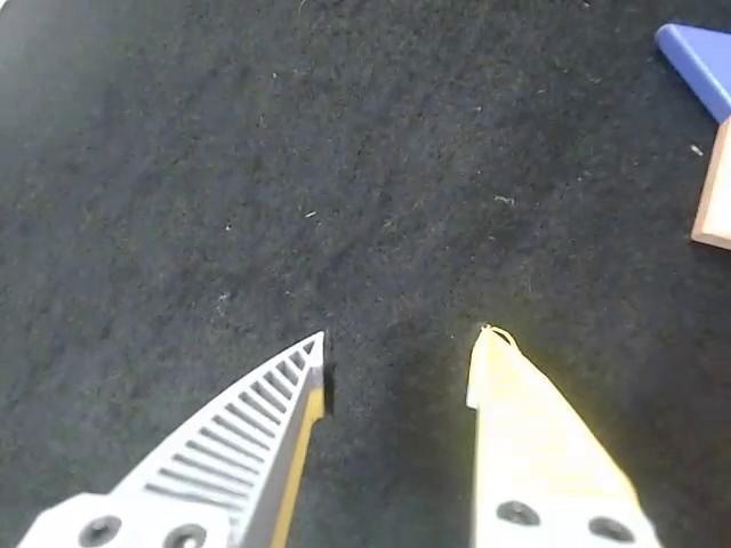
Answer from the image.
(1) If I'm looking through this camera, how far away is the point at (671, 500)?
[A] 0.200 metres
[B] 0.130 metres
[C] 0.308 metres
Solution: [B]
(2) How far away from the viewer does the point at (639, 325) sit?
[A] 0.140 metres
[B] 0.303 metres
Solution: [A]
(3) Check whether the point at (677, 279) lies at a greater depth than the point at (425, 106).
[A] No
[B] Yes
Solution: [A]
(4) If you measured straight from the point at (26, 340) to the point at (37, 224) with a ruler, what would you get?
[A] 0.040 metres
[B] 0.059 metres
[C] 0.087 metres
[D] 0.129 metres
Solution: [A]
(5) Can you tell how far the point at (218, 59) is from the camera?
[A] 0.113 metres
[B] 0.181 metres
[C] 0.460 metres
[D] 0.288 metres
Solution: [B]
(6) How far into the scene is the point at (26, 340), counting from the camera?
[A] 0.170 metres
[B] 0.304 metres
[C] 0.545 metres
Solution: [A]
